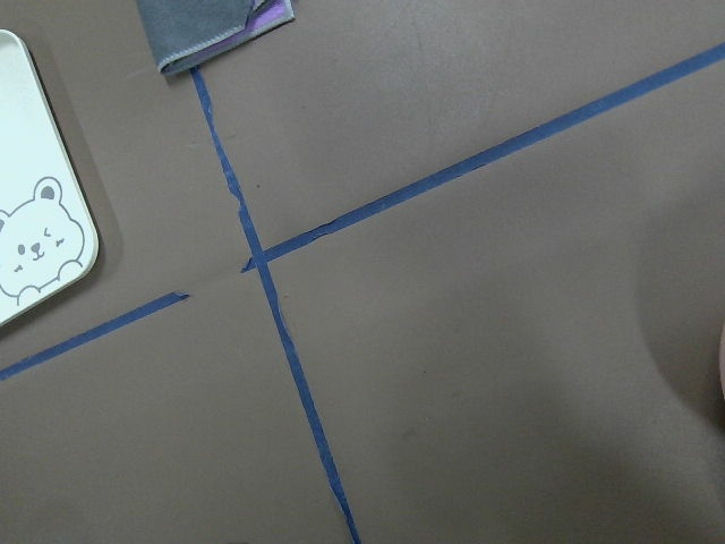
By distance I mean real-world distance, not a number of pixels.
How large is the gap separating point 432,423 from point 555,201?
0.608ft

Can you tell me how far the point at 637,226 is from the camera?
35.6 centimetres

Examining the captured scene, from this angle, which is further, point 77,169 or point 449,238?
point 77,169

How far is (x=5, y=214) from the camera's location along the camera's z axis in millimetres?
513

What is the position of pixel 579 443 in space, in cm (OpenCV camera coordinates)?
(14.9, 12.0, 36.3)

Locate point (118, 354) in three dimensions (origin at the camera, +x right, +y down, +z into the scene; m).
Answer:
(-0.221, 0.076, 0.472)

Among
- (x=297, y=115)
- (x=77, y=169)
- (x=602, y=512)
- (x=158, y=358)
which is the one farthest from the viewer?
(x=77, y=169)

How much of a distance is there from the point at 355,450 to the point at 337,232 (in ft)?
0.56

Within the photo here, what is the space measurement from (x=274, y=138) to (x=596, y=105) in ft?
0.81

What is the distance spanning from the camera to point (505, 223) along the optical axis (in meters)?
0.38

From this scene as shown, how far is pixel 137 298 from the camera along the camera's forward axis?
0.47m

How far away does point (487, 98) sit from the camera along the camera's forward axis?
38.7 centimetres

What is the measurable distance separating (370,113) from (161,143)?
19.3 cm

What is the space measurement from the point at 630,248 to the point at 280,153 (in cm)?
27.4

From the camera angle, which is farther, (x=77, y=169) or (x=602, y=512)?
(x=77, y=169)

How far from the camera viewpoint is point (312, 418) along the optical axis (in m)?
0.42

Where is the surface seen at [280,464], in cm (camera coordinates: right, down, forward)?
(-6.8, 15.7, 42.5)

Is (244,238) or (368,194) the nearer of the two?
(368,194)

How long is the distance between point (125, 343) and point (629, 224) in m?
0.42

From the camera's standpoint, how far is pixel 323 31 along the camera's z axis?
0.42 metres

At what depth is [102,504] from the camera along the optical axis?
47.3cm

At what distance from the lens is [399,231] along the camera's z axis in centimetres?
40.3

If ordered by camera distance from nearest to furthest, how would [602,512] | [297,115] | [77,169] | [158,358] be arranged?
[602,512]
[297,115]
[158,358]
[77,169]
